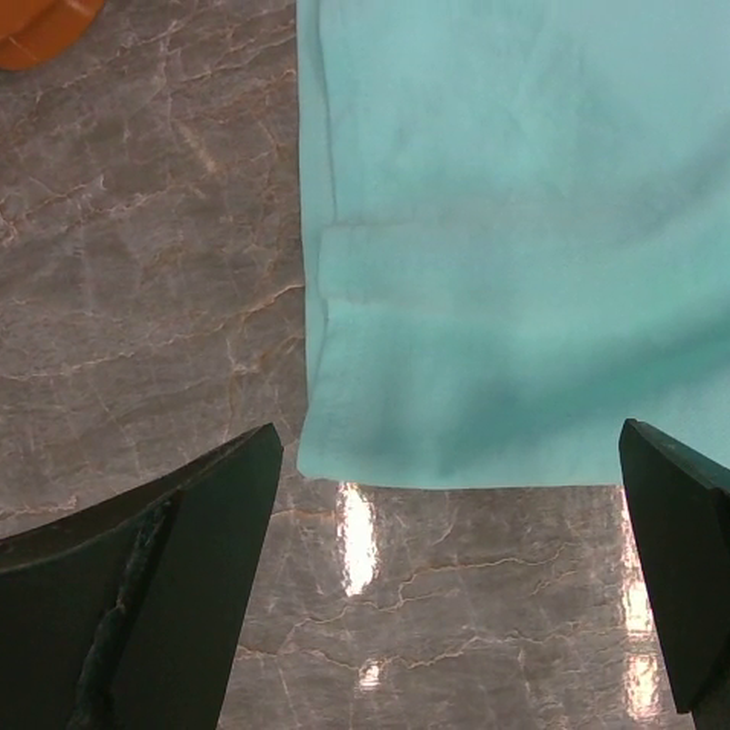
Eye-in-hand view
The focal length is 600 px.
how far forward must the claw go to be level with the teal cloth at (x=593, y=211)
Answer:
11.8 cm.
Determine the left-right offset of the teal cloth at (x=593, y=211) from the fingertips.
Answer:
5.7 cm right.
